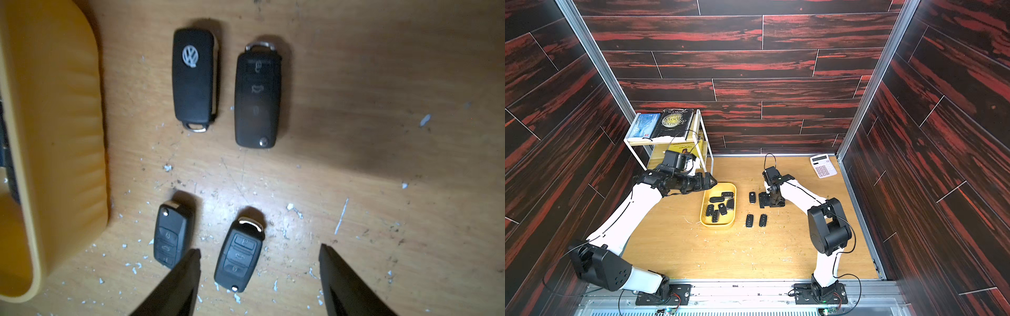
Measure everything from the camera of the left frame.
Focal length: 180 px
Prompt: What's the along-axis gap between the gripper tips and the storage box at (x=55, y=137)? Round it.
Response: ~6 centimeters

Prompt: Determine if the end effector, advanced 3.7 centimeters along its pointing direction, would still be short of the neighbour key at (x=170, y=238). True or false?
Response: true

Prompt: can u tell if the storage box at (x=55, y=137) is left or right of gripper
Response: left

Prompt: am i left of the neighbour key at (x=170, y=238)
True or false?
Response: false

